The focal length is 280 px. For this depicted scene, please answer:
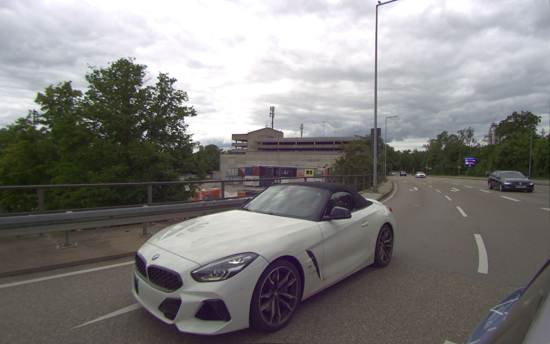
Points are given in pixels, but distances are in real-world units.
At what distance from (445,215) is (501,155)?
63.1 meters

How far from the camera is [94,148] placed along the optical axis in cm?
1524

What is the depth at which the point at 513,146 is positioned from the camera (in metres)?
53.4

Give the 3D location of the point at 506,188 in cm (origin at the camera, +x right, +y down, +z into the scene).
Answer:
(1642, 130, 1985)

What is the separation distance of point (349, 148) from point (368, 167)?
332 cm

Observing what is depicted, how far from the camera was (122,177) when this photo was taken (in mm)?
15963

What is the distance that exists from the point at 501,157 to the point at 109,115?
69.3 metres

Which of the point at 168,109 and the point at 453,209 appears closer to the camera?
the point at 453,209

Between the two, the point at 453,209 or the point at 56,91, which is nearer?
the point at 453,209

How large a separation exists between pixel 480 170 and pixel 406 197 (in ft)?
245

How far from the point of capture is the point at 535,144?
4830cm

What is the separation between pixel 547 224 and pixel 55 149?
25.2 meters

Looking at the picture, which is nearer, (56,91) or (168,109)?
(168,109)

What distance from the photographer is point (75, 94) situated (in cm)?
2180

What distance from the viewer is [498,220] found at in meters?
8.10

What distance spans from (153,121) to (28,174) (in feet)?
31.7

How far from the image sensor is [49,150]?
1915 cm

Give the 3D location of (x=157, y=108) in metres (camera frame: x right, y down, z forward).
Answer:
(-7.24, -3.68, 18.09)

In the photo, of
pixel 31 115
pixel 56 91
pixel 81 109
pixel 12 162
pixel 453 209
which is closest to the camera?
pixel 453 209

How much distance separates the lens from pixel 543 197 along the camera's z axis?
14.6 metres

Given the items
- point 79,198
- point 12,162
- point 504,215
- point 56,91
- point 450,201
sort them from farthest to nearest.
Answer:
point 56,91, point 12,162, point 79,198, point 450,201, point 504,215

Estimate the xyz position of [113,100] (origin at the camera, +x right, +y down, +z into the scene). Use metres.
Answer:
(-8.93, -3.71, 16.10)

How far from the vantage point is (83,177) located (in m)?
15.7
